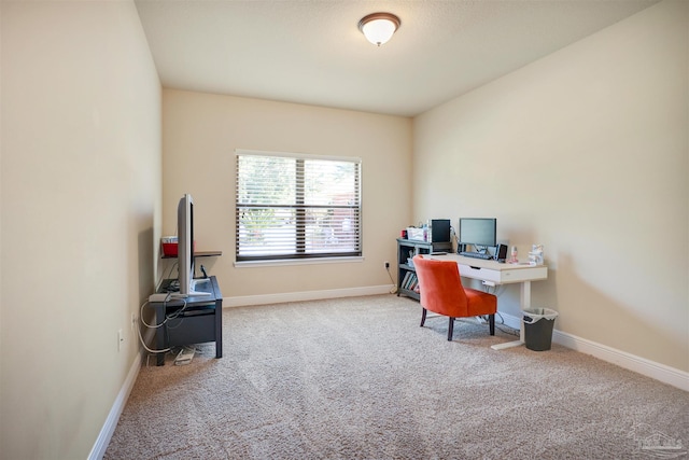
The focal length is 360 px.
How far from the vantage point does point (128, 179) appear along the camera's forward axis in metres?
2.40

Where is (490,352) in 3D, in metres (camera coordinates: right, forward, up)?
(1.25, 3.05, -1.05)

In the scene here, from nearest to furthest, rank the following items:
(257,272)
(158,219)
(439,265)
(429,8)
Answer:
(429,8)
(439,265)
(158,219)
(257,272)

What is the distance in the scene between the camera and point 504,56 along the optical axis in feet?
11.2

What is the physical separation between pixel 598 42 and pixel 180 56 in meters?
3.69

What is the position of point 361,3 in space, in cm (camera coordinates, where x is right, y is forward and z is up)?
(12, 254, 161)

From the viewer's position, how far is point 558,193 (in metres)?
3.29

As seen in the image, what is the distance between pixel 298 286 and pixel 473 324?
7.44ft

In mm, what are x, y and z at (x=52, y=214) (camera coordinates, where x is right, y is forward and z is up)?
(-1032, 1261, 53)

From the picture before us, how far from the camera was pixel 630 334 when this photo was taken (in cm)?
276

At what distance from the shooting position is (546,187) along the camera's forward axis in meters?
3.41

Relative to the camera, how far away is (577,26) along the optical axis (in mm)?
2871

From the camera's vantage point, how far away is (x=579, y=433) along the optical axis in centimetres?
191

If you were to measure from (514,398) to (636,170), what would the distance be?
194 cm

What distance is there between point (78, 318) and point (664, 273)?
140 inches

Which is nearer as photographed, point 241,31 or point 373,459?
point 373,459

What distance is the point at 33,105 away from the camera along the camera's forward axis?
1.14 m

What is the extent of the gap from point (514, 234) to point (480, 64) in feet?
5.79

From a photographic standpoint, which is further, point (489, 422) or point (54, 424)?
point (489, 422)

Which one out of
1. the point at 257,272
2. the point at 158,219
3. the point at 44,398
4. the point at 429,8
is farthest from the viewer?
the point at 257,272

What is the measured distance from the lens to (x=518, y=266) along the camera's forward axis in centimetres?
322

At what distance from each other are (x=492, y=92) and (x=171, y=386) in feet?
13.7
